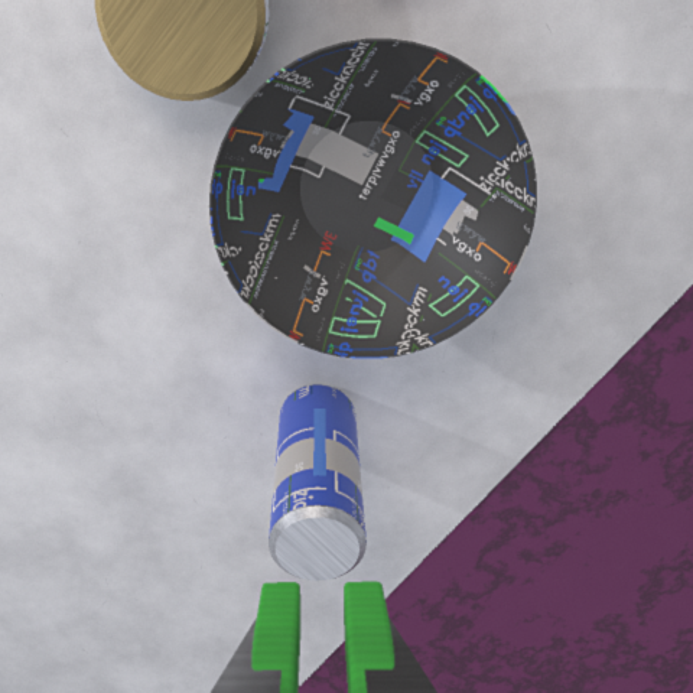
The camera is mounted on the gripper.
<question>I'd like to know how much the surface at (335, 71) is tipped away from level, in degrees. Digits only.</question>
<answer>50</answer>
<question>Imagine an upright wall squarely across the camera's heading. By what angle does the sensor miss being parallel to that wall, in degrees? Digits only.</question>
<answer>63</answer>
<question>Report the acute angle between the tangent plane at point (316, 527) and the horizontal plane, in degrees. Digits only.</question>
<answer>0</answer>
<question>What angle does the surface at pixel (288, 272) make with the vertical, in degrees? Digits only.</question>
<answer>43</answer>
